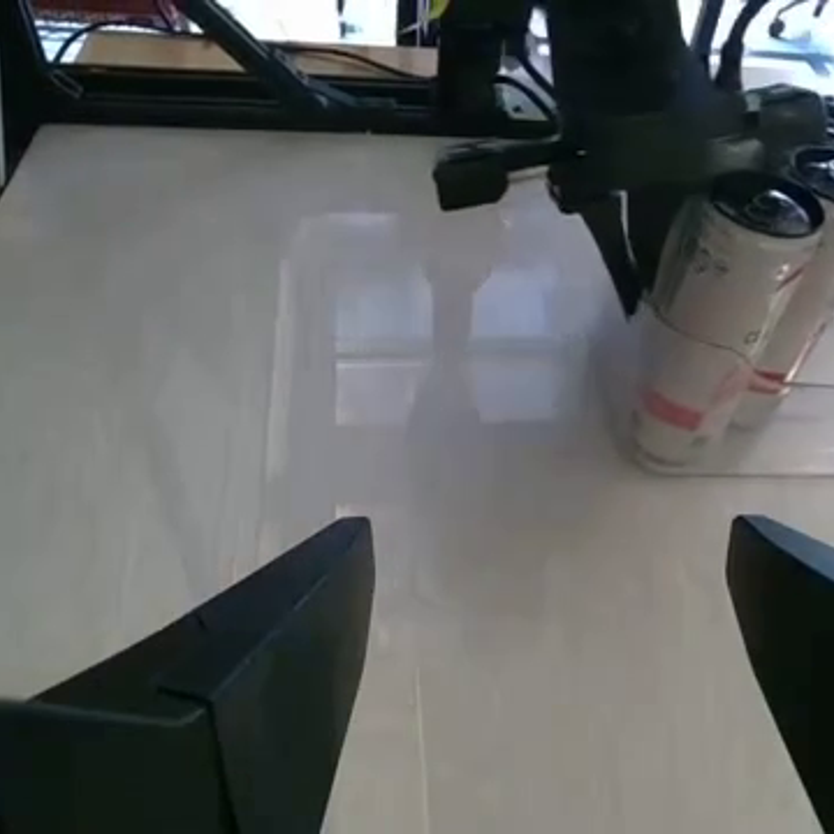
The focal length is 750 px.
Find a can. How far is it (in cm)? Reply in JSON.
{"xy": [747, 230], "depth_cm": 33.2}
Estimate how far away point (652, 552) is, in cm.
40.6
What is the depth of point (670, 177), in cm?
32.6
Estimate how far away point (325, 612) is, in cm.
8.2
